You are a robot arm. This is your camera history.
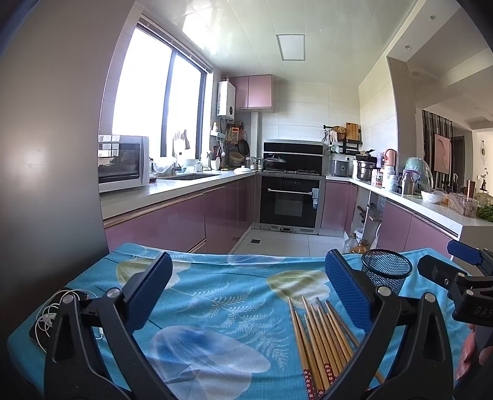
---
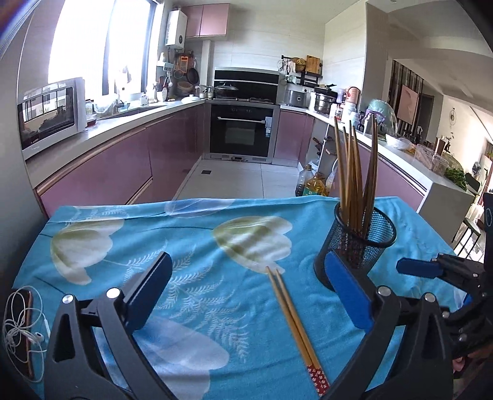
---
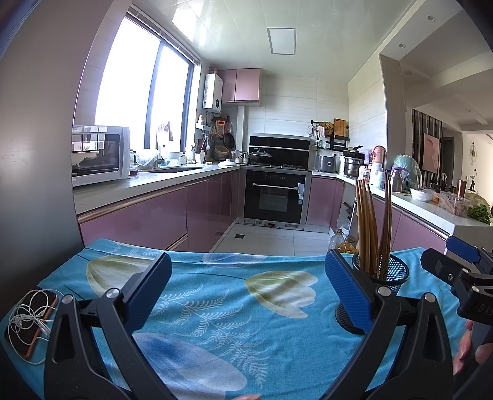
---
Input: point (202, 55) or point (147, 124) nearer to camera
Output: Point (147, 124)
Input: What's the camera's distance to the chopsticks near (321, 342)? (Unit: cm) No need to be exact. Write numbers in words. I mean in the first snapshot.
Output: Nineteen centimetres
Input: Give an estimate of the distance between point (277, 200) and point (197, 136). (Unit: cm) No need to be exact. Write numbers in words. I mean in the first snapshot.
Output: One hundred thirty-eight centimetres
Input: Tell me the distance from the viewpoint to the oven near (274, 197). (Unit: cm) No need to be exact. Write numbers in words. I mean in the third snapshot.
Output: Two hundred forty-seven centimetres
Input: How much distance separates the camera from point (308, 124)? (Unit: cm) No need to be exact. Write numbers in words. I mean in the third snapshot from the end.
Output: Two hundred seventy-four centimetres
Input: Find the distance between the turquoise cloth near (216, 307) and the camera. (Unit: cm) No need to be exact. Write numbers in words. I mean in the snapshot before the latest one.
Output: Nineteen centimetres
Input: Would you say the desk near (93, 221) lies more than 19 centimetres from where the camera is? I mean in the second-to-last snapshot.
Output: Yep
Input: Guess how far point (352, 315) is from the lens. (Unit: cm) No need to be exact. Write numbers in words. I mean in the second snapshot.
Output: Seven centimetres
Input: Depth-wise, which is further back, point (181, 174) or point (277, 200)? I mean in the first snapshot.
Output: Point (277, 200)
